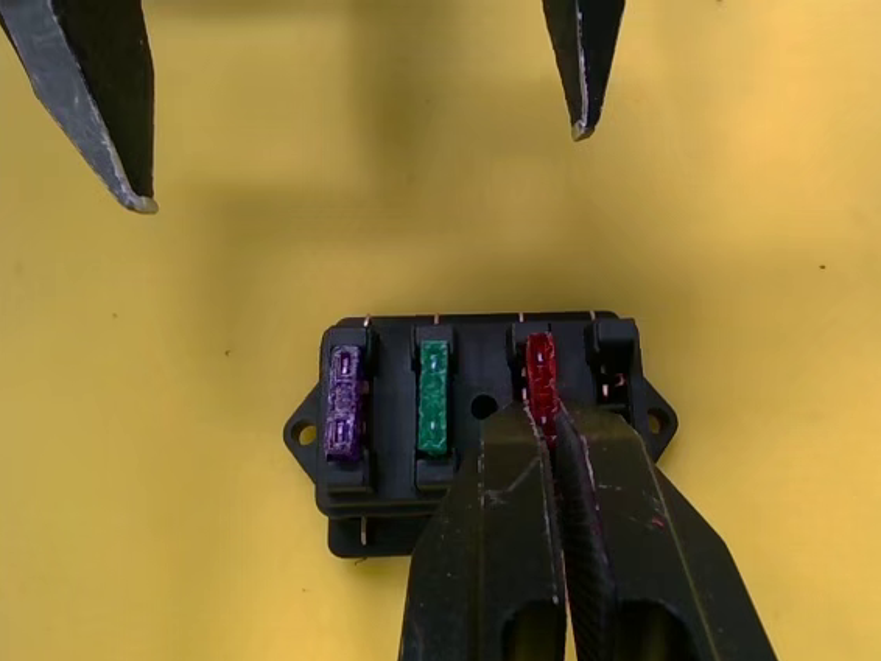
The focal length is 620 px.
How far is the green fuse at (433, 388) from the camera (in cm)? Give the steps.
True span ≈ 2.4 cm
Edges: (432, 458), (434, 339)
Apparent span = √((434 - 432)² + (458 - 339)²) = 119 px
Depth = focal length · true span / apparent span = 620 · 2.4 / 119 = 12.5 cm
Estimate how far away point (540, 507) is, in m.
0.068
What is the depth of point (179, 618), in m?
0.125
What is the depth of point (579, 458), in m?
0.075
